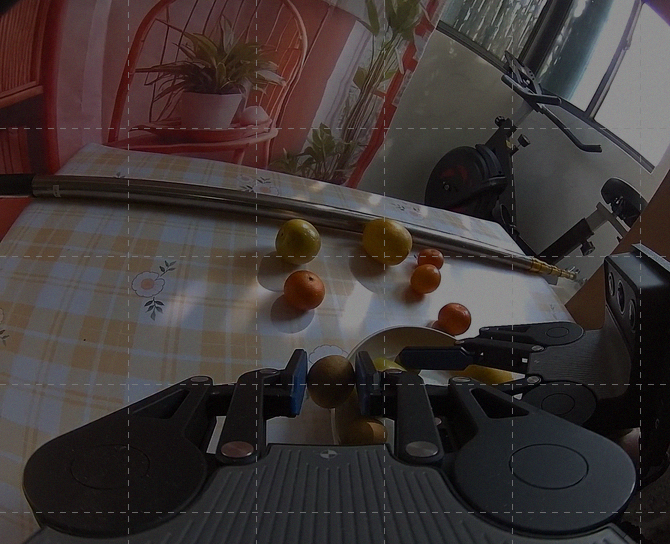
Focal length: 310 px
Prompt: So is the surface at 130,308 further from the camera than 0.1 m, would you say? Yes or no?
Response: yes

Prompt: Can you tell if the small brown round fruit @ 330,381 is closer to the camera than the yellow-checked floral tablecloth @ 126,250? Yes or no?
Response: yes

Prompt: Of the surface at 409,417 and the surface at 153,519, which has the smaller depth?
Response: the surface at 153,519

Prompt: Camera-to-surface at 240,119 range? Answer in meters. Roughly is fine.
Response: 0.61 m

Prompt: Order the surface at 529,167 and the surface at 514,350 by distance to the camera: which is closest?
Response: the surface at 514,350

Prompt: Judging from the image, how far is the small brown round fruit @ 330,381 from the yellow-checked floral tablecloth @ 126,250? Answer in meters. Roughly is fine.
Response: 0.25 m

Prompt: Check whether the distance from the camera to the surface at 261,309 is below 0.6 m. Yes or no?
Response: yes

